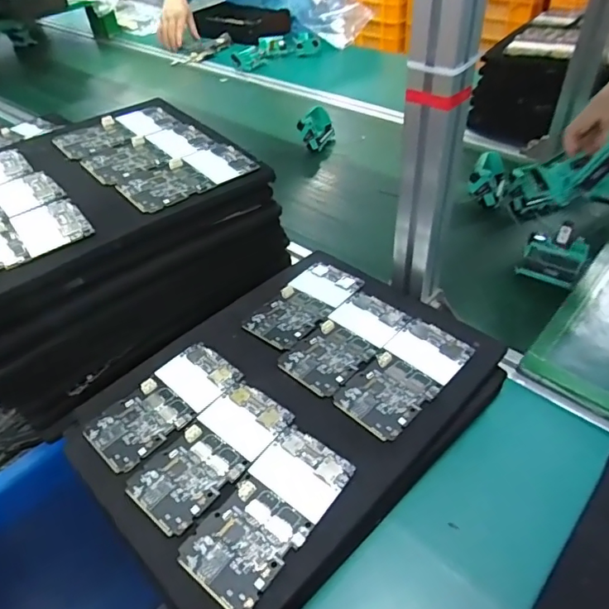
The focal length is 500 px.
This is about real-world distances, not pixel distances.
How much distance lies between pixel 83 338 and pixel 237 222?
195mm

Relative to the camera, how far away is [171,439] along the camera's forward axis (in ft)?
1.35

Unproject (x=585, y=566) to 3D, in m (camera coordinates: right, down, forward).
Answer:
(0.197, 0.183, 0.347)

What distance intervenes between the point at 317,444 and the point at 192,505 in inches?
4.14

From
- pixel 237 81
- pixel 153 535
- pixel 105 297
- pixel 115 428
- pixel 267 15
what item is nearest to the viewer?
pixel 153 535

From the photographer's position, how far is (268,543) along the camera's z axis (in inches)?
13.80

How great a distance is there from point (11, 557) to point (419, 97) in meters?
1.02

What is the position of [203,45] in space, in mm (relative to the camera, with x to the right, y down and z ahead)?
(-269, -695, 1330)

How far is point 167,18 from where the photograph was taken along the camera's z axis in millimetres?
1296

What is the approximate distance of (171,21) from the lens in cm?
129.2

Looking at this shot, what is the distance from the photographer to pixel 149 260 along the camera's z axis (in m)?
0.48

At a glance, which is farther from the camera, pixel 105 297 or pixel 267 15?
pixel 267 15

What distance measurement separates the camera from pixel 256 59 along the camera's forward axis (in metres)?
1.20

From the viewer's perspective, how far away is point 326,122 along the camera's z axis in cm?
90.1

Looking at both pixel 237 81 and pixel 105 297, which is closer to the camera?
pixel 105 297

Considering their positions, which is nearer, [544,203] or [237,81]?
[544,203]

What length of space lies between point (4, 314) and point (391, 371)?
13.07 inches

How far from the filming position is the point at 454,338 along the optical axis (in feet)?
1.54

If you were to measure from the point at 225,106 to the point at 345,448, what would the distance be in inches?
41.17

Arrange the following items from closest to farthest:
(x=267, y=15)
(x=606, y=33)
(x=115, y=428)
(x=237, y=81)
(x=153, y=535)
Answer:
(x=153, y=535) → (x=115, y=428) → (x=606, y=33) → (x=237, y=81) → (x=267, y=15)

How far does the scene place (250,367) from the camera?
18.15 inches

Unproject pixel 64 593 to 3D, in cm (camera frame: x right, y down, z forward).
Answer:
(-45.2, 54.3, 93.3)

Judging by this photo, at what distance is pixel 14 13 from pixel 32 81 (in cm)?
24.4
